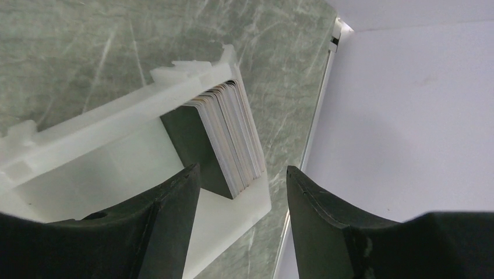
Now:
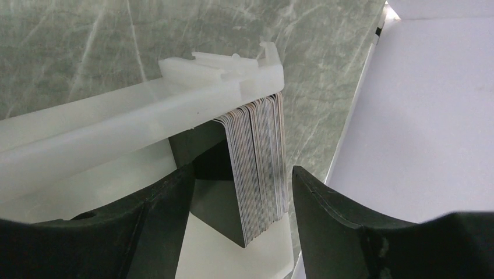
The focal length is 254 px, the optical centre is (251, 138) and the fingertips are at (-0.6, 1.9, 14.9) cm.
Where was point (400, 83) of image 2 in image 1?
[357, 83]
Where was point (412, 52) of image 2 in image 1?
[364, 57]
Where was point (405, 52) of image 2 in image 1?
[359, 57]
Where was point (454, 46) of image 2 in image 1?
[395, 51]
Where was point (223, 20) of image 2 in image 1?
[201, 35]
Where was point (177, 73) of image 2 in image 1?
[163, 78]
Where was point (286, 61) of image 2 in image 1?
[254, 65]
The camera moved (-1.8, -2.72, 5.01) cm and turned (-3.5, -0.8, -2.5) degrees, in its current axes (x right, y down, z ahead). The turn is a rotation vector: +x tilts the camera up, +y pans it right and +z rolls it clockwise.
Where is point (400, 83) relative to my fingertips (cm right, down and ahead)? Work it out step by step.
In image 1: (357, 83)
Lens distortion: small
Without the rotation = (357, 83) rotated by (3.5, 0.8, 2.5) degrees = (365, 71)
Parallax in x = 365 - 400 = -35 px
Pixels from centre = 365 - 251 = 114 px
Depth = (focal length · move right - pixels from centre · move ahead) / parallax = (254 · (-1.8) - 114 · 5.01) / (-35) = (-457.2 - 571.14) / (-35) = -1028.34 / (-35) = 29.4 cm
Right of the camera ≈ 17.5 cm
Down from the camera ≈ -6.4 cm
Offset = (right, down, depth) - fingertips = (17.5, -6.4, 29.4) - (-0.6, 1.9, 14.9) = (18.1, -8.3, 14.5) cm
Would the fingertips close on that exact spot? no
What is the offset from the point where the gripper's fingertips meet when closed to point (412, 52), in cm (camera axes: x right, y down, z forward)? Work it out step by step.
In image 1: (364, 57)
Lens distortion: small
Without the rotation = (364, 57) rotated by (3.5, 0.8, 2.5) degrees = (375, 44)
Parallax in x = 375 - 412 = -37 px
Pixels from centre = 375 - 251 = 124 px
Depth = (focal length · move right - pixels from centre · move ahead) / parallax = (254 · (-1.8) - 124 · 5.01) / (-37) = (-457.2 - 621.24) / (-37) = -1078.44 / (-37) = 29.1 cm
Right of the camera ≈ 18.6 cm
Down from the camera ≈ -10.0 cm
Offset = (right, down, depth) - fingertips = (18.6, -10.0, 29.1) - (-0.6, 1.9, 14.9) = (19.2, -11.9, 14.2) cm
Would the fingertips close on that exact spot? no
